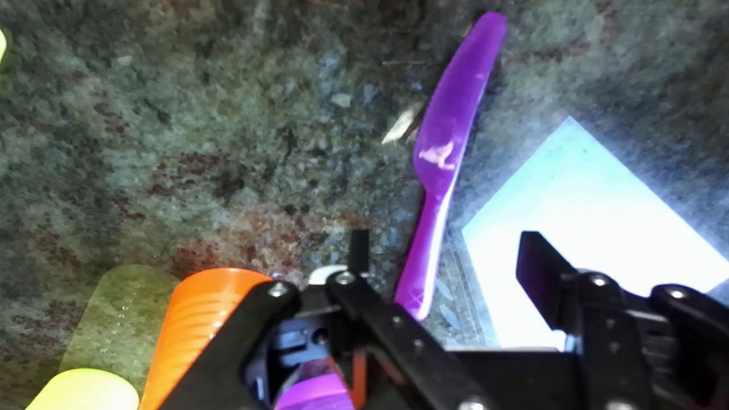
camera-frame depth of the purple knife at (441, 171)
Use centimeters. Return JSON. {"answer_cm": 19.3}
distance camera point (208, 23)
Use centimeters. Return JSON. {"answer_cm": 15.9}
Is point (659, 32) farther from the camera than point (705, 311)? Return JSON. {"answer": true}
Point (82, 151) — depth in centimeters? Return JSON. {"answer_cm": 18.8}
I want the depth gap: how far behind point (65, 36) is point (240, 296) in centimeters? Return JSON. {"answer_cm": 6.2}
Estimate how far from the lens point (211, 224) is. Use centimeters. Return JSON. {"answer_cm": 21.5}
